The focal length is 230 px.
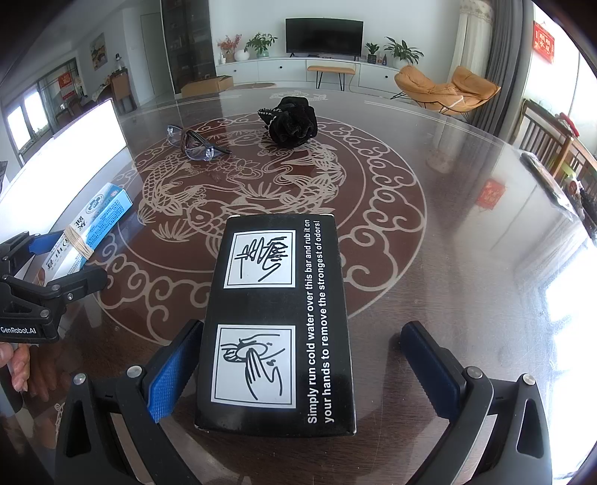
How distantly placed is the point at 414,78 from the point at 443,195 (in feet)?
6.554

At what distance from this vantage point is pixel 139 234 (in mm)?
156

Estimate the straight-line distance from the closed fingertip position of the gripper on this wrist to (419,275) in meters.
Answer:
0.078

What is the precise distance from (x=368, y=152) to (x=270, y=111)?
4.74 inches

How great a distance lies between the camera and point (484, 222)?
0.166m

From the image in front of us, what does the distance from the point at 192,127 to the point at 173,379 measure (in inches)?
13.97

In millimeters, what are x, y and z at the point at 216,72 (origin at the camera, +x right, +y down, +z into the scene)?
(-1123, -2399, 2124)

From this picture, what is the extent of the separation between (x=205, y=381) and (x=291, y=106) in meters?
0.232

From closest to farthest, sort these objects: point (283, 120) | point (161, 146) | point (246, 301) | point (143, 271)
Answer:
point (246, 301), point (143, 271), point (283, 120), point (161, 146)

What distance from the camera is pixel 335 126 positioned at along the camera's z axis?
0.265m

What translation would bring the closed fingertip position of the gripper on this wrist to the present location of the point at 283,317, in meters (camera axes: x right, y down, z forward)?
(-0.008, -0.014, -0.046)

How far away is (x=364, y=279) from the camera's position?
13.3 cm

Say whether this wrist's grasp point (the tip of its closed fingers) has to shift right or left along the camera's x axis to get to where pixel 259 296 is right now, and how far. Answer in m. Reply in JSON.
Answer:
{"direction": "left", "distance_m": 0.018}

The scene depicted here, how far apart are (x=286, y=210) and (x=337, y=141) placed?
0.430 feet

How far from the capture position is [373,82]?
191.0 cm

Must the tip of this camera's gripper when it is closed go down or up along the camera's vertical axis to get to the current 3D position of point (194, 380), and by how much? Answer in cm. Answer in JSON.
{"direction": "down", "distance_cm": 2.8}

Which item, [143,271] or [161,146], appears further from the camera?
[161,146]

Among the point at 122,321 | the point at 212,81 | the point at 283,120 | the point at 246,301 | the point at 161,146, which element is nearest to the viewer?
the point at 246,301

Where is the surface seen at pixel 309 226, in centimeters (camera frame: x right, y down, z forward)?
(0.3, -1.4, 11.1)

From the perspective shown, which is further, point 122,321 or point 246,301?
point 122,321

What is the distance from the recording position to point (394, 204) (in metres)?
0.173

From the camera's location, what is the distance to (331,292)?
3.56 inches

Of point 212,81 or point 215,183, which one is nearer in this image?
point 215,183

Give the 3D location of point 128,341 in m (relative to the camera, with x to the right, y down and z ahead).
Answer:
(-0.108, 0.053, 0.105)

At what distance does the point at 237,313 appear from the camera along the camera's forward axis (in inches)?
3.33

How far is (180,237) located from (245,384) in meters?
0.125

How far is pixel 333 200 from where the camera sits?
17.3cm
